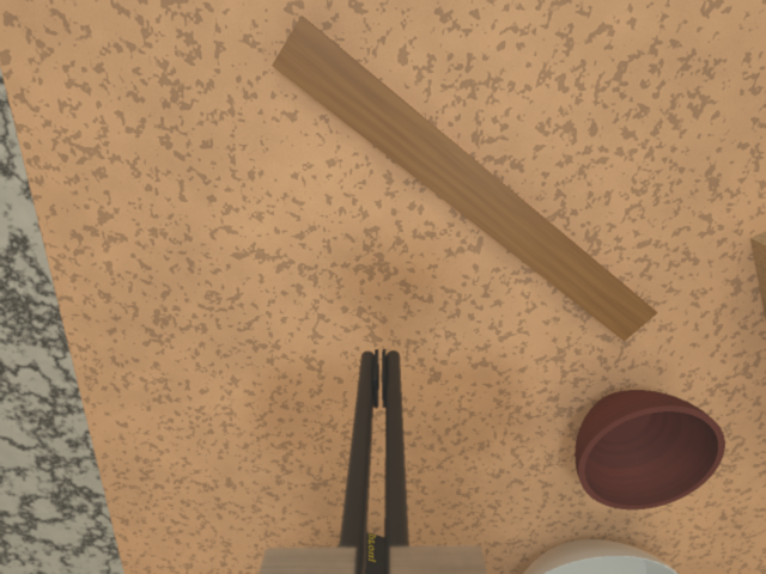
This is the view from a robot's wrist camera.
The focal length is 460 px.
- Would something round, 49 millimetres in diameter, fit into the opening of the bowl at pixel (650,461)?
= Yes
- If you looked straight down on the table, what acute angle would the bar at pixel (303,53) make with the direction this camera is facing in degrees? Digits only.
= 52
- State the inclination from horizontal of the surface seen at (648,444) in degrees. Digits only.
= 51
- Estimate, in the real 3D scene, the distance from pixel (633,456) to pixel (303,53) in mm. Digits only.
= 332
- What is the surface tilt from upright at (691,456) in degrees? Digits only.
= 20
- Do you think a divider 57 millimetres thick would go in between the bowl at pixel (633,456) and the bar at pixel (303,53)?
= No
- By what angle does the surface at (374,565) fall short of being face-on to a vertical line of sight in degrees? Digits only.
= 90
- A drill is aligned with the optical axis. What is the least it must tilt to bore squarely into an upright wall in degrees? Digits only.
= 64
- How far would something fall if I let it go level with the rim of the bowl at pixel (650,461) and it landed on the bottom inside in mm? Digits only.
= 39
